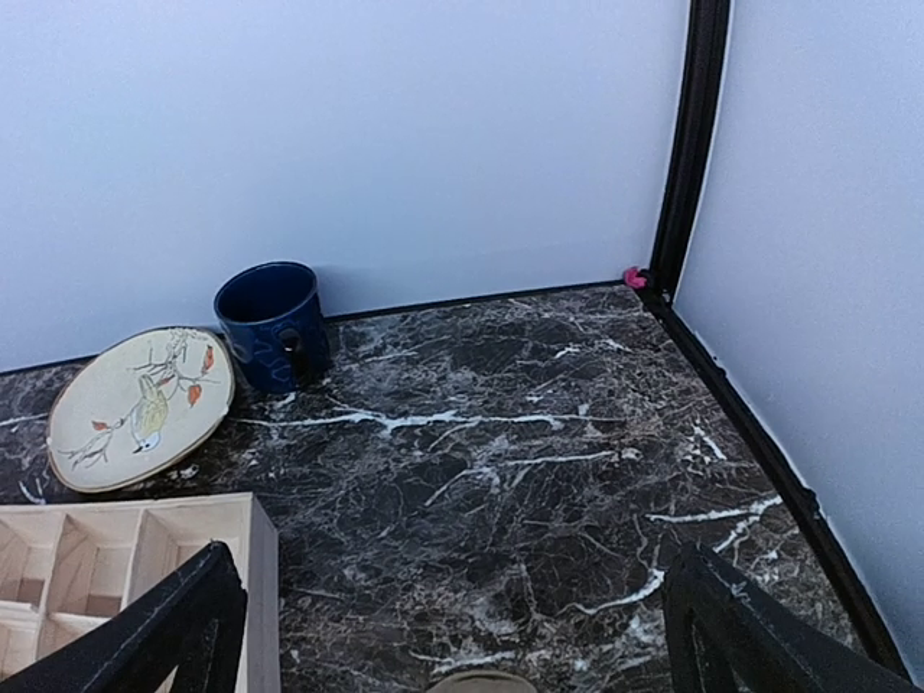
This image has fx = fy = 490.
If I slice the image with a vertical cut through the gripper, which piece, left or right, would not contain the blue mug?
right
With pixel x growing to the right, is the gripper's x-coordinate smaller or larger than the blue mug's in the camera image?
larger
